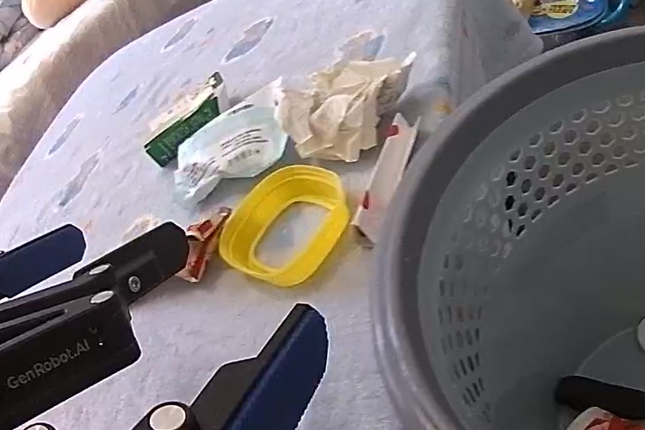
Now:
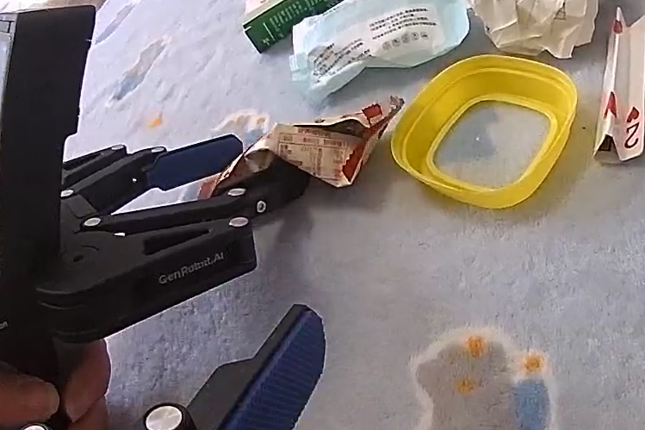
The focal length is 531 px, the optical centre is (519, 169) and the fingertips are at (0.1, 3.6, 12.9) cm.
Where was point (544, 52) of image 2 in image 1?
[336, 158]
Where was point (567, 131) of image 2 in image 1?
[343, 222]
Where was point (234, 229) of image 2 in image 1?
[96, 307]
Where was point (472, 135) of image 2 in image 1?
[282, 230]
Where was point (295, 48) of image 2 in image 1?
[179, 164]
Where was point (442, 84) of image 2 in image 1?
[261, 192]
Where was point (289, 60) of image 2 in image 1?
[175, 174]
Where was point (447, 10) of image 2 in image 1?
[276, 128]
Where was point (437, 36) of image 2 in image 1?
[267, 151]
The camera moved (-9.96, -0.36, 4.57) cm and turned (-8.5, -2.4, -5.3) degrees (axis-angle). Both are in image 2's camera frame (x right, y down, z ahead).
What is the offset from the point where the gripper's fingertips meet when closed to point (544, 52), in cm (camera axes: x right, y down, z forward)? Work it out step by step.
Match in image 1: (336, 158)
Lens distortion: small
Without the rotation = (336, 158) rotated by (8.5, 2.4, 5.3) degrees = (363, 63)
Shift in x = 363 - 544 = -181 px
Pixels from centre = 363 - 519 = -156 px
Depth = (focal length * move right - pixels from centre * move ahead) / shift = (531 * (-9.96) - (-156) * 4.57) / (-181) = (-5288.76 - (-712.92)) / (-181) = -4575.84 / (-181) = 25.3 cm
Right of the camera = (x - centre x) * depth / focal length = (544 - 519) * 25.3 / 531 = 1.2 cm
Down from the camera = (y - centre y) * depth / focal length = (52 - 169) * 25.3 / 531 = -5.6 cm
From the fingertips = (right, down, depth) - fingertips = (1.2, -5.6, 25.3) - (0.1, 3.6, 12.9) = (1.1, -9.2, 12.4) cm
Would the fingertips close on that exact spot? no
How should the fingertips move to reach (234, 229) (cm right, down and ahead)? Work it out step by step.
Match in image 1: (96, 307)
Lens distortion: too large to triangulate
Depth by eye ~ 16.3 cm
Right of the camera ~ -9.8 cm
Down from the camera ~ 2.1 cm
From the fingertips = (right, down, depth) - fingertips = (-9.8, 2.1, 16.3) - (0.1, 3.6, 12.9) = (-9.9, -1.5, 3.4) cm
Would the fingertips close on that exact spot? no
